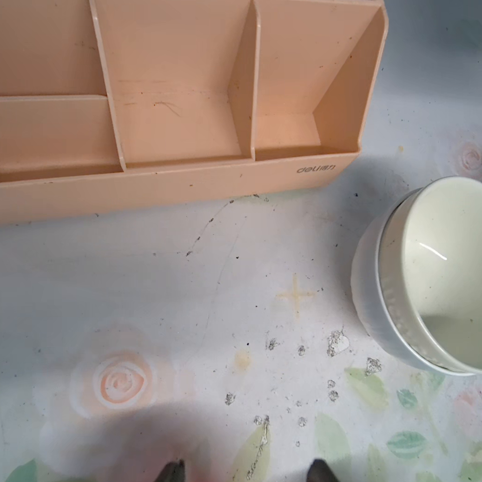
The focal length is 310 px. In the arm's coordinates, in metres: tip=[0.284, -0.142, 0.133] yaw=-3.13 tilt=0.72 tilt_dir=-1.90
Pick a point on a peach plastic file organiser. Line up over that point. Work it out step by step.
Peach plastic file organiser: at (147, 192)
Where the gripper would land: (197, 401)
Error right in the picture ≈ -0.040 m
Error up in the picture ≈ 0.123 m
Picture right, in the arm's axes = (cos(yaw), sin(yaw)) = (cos(-3.13), sin(-3.13)) = (-1.000, -0.012)
Picture up, in the arm's axes = (-sin(yaw), cos(yaw)) = (0.012, -1.000)
Move = error right × picture right + error up × picture up = -0.040 × (-1.000, -0.012) + 0.123 × (0.012, -1.000) = (0.041, -0.123) m
New position = tip + move = (0.284, -0.142) + (0.041, -0.123) = (0.325, -0.265) m
Length of the move = √(0.041² + (-0.123)²) = 0.130 m
Already lined up (within 0.02 m)? 0.130 ≥ 0.02, so no
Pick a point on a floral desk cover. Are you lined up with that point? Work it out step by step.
Floral desk cover: at (147, 304)
Where the gripper would land: (197, 401)
Error right in the picture ≈ -0.036 m
Error up in the picture ≈ 0.059 m
Picture right, in the arm's axes = (cos(yaw), sin(yaw)) = (cos(-3.13), sin(-3.13)) = (-1.000, -0.012)
Picture up, in the arm's axes = (-sin(yaw), cos(yaw)) = (0.012, -1.000)
Move = error right × picture right + error up × picture up = -0.036 × (-1.000, -0.012) + 0.059 × (0.012, -1.000) = (0.037, -0.059) m
New position = tip + move = (0.284, -0.142) + (0.037, -0.059) = (0.321, -0.201) m
Length of the move = √(0.037² + (-0.059)²) = 0.070 m
Lined up (within 0.02 m)? 0.070 ≥ 0.02, so no
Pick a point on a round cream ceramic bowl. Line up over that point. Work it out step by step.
Round cream ceramic bowl: at (470, 279)
Where the gripper would land: (197, 401)
Error right in the picture ≈ 0.191 m
Error up in the picture ≈ 0.078 m
Picture right, in the arm's axes = (cos(yaw), sin(yaw)) = (cos(-3.13), sin(-3.13)) = (-1.000, -0.012)
Picture up, in the arm's axes = (-sin(yaw), cos(yaw)) = (0.012, -1.000)
Move = error right × picture right + error up × picture up = 0.191 × (-1.000, -0.012) + 0.078 × (0.012, -1.000) = (-0.190, -0.080) m
New position = tip + move = (0.284, -0.142) + (-0.190, -0.080) = (0.094, -0.222) m
Length of the move = √((-0.190)² + (-0.080)²) = 0.206 m
Already lined up (within 0.02 m)? 0.206 ≥ 0.02, so no
